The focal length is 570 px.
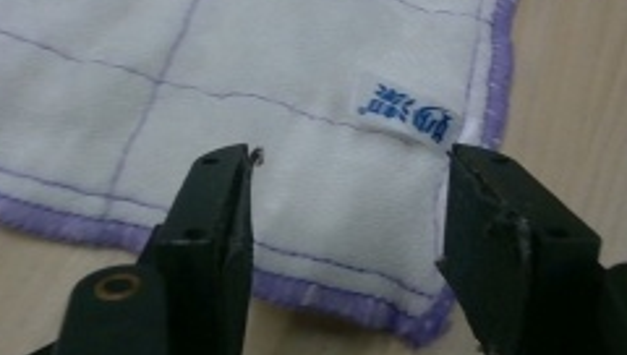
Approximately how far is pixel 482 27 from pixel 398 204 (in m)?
0.060

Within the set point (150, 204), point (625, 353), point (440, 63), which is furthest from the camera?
point (440, 63)

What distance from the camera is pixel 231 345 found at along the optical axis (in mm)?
75

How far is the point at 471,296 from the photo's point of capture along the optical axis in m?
0.090

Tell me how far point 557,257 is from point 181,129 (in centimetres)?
9.7

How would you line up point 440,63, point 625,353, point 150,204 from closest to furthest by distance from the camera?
1. point 625,353
2. point 150,204
3. point 440,63

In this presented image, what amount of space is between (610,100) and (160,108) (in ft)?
0.388

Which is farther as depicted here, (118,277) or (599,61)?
(599,61)

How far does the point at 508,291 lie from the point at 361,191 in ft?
0.205

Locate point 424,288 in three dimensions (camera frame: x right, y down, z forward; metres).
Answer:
(0.025, 0.025, 0.128)

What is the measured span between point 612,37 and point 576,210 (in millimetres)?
57

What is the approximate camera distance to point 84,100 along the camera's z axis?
14.3 cm

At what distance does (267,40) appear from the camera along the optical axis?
0.153 metres

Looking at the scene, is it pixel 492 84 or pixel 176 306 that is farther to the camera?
pixel 492 84

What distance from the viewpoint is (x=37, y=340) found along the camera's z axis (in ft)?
0.392

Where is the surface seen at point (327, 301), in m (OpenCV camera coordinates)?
(0.003, 0.027, 0.126)

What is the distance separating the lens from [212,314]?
0.071 metres

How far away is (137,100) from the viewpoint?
0.471ft

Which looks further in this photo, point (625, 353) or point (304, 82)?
point (304, 82)

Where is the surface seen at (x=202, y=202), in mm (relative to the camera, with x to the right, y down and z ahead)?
(-16, 3, 80)

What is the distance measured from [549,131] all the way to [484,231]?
0.244ft

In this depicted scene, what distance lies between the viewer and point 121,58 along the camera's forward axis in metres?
0.148

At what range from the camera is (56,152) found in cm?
13.7
